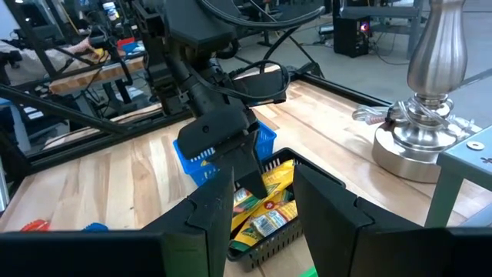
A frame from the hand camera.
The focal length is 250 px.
1. What move in the plane normal to the approach direction makes the tool tip face the yellow packet @ (275, 218) head-on?
Right: 25 millimeters and down: 133 millimeters.
2. teleop check: sideways distance from claw to the black tray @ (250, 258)?
Left: 5 millimeters.
3. Still short of the yellow packet @ (275, 218) after the jaws advance 200 millimeters straight ahead? (Y/N)
N.
4. vertical offset of the black tray from the tool axis in the tool frame?
Down: 152 millimeters.
5. Find the depth of the black tray.
258 millimeters.
